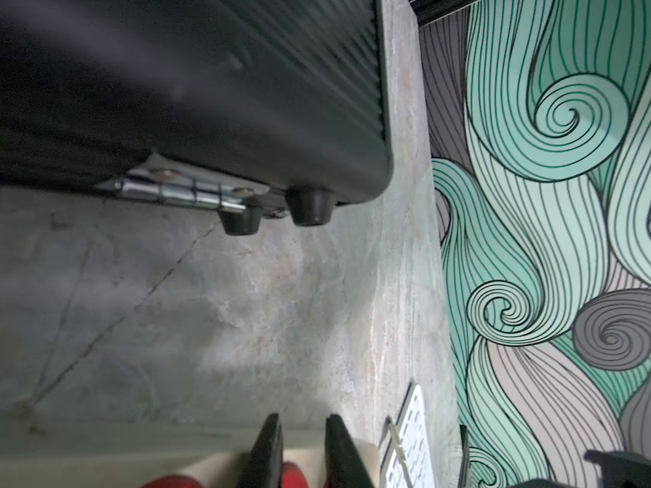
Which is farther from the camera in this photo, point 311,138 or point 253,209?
point 253,209

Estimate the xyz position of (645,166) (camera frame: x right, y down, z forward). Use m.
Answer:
(0.446, -0.102, 0.467)

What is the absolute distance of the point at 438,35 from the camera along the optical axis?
0.550 metres

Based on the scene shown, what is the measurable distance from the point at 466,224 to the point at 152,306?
0.580 meters

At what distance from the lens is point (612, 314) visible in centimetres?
51.0

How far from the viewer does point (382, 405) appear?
25.7cm

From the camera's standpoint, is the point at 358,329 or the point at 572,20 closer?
the point at 358,329

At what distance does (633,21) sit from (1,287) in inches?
26.80

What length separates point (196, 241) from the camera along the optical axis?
10.9 centimetres

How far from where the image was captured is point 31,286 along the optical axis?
6.7 centimetres

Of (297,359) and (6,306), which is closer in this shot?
(6,306)

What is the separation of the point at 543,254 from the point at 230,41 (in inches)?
24.31

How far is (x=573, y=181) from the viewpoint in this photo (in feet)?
1.655

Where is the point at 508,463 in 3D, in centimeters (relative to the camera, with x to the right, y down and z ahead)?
(35.7, 40.6, 61.8)

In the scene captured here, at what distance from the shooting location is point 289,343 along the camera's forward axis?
0.153m

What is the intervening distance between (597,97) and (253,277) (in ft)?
1.911

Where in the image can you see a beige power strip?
[178,450]

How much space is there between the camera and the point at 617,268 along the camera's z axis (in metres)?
0.498
